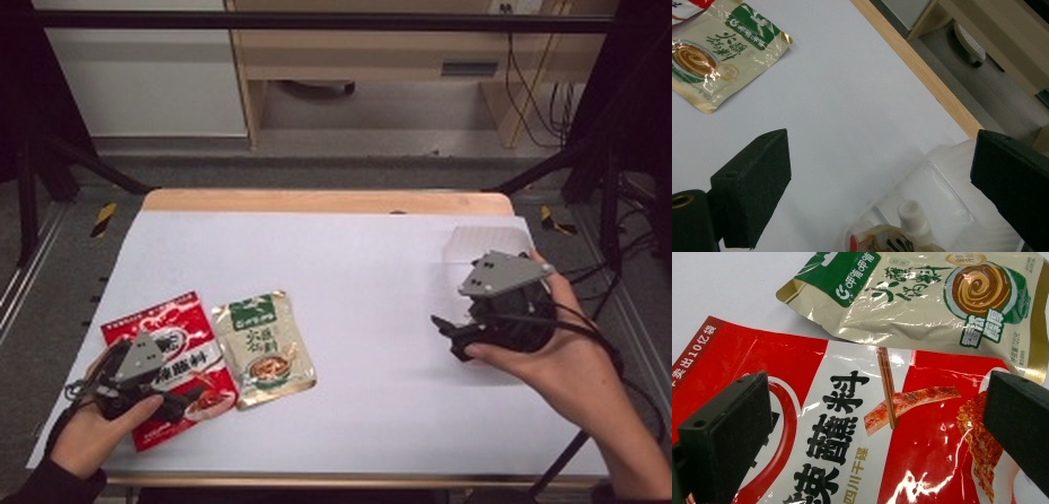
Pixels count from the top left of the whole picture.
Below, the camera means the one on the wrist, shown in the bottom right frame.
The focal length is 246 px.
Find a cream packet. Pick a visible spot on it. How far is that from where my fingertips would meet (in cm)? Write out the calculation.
Where the fingertips would meet: at (871, 384), depth ~ 11.4 cm
Cream packet: at (926, 301), depth ~ 16.6 cm
Ahead = object depth - fingertip depth = 16.6 - 11.4 = 5.2 cm
Right of the fingertips ~ 4.2 cm
Down from the fingertips ~ -5.3 cm
Straight-line distance = sqrt(ahead**2 + right**2 + down**2) = sqrt(5.2**2 + 4.2**2 + (-5.3)**2) = 8.5 cm
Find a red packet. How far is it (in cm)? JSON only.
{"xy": [848, 441], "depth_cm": 12.9}
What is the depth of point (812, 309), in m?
0.175
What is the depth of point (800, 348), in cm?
17.3
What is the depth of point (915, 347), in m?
0.158
